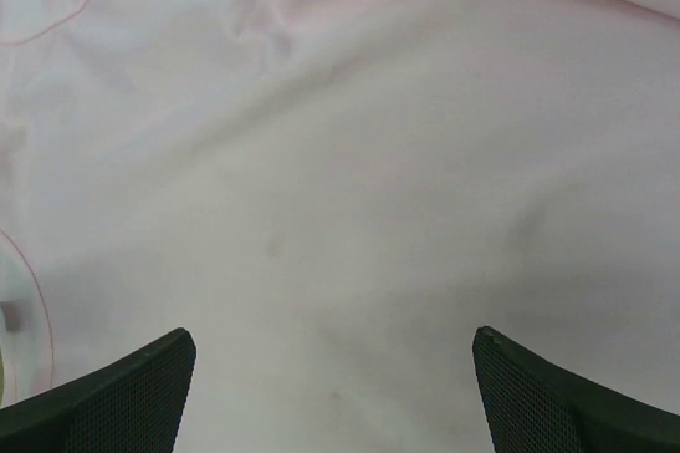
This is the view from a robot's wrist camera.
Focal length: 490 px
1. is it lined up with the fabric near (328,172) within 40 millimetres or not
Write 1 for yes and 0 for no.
1
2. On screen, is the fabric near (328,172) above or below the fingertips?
above
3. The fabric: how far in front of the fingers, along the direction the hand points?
103 millimetres
